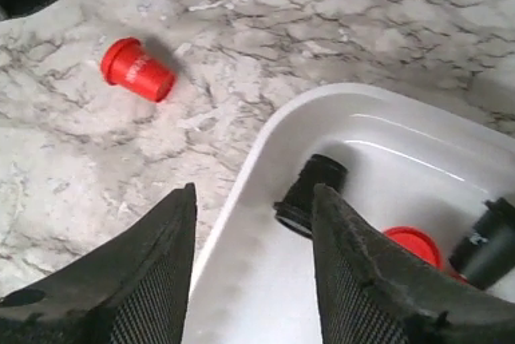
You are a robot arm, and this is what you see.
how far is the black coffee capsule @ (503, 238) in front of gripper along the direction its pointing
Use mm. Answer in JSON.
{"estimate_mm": 43}
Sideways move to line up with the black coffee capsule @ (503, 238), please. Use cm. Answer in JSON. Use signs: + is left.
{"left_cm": -12.3}
